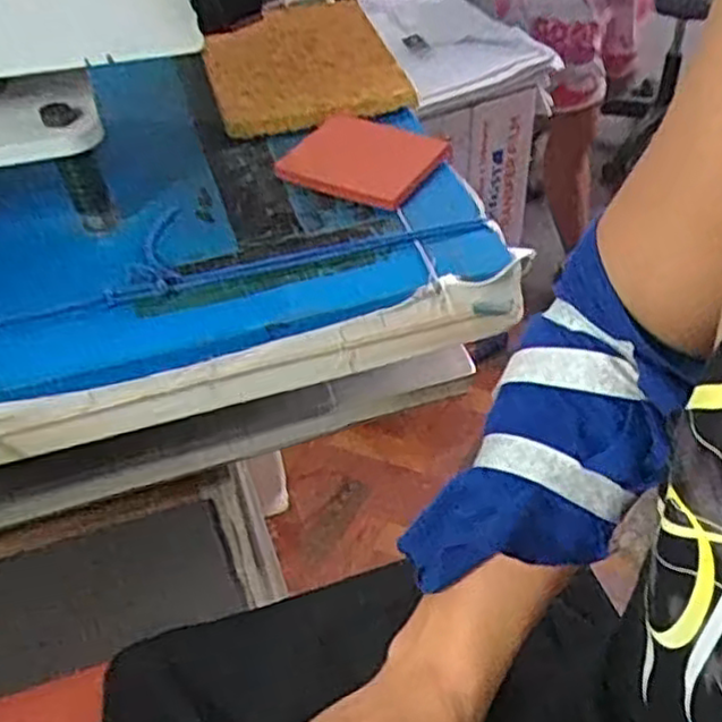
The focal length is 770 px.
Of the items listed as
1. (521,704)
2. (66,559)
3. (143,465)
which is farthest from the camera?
(66,559)

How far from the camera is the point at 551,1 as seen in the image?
1502 mm

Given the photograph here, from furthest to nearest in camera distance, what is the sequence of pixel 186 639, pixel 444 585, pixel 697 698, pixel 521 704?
1. pixel 186 639
2. pixel 521 704
3. pixel 444 585
4. pixel 697 698

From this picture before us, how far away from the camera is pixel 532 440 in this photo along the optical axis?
1.186ft

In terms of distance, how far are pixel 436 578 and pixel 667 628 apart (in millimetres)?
119

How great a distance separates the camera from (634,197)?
0.339 metres

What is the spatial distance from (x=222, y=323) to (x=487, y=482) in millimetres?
176

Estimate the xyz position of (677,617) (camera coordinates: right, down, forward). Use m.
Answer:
(0.124, 0.101, 0.279)

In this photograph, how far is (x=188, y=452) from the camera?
1.881 ft

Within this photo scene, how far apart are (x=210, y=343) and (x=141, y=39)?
0.532ft

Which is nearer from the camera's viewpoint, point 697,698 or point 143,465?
point 697,698

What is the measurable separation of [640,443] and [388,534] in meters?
1.249

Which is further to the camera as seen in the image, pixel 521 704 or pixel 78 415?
pixel 78 415

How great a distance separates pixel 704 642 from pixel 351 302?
0.274 meters

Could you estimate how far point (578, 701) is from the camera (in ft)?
1.314

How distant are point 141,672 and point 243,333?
193 mm

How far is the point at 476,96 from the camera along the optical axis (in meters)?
1.445

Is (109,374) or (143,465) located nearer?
(109,374)

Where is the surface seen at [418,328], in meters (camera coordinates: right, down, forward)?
(0.037, -0.018, 0.480)

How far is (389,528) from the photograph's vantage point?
155.3 centimetres

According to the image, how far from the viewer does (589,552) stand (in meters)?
0.364

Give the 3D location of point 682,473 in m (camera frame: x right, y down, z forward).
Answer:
(0.112, 0.039, 0.252)

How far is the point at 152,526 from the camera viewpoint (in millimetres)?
638
